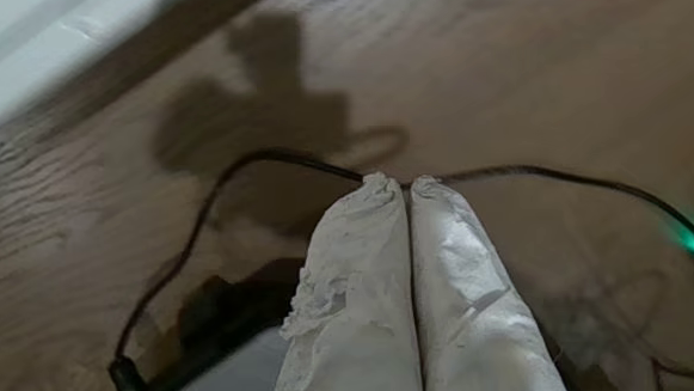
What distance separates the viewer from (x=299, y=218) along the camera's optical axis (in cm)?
89.8

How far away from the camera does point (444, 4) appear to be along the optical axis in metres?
0.835

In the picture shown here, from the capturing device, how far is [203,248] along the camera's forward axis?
0.905 metres

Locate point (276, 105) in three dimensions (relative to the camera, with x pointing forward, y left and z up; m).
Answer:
(0.859, 0.079, 0.099)

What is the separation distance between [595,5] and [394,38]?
218mm

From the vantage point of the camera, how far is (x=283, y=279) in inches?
36.25

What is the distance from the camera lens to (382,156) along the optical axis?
0.880 meters

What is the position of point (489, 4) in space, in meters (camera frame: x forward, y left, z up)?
(0.837, -0.151, 0.203)

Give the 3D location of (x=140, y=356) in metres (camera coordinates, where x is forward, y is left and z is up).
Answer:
(0.945, 0.259, -0.201)

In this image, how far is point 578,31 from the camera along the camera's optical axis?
0.848 metres

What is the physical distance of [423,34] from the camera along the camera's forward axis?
0.842 m

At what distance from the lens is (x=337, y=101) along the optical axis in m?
0.861

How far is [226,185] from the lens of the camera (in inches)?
34.81
